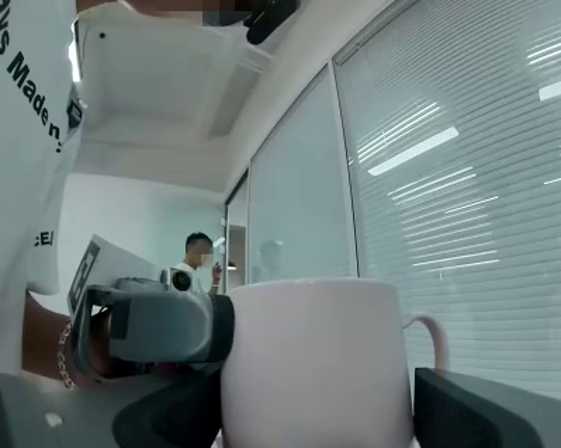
What distance separates the mug @ <317, 398> from the camera? The depth is 4.4 centimetres.
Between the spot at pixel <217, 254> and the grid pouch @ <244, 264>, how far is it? This photo doesn't show any grid pouch.
Along the viewing direction, how far away is the spot at pixel <265, 445>? Estimated at 4.3 centimetres.
what's the real distance the spot at pixel <172, 238> to the spot at pixel <501, 353> Estimated: 280.4 centimetres.
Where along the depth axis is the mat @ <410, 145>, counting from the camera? I can't find the mat in this picture.
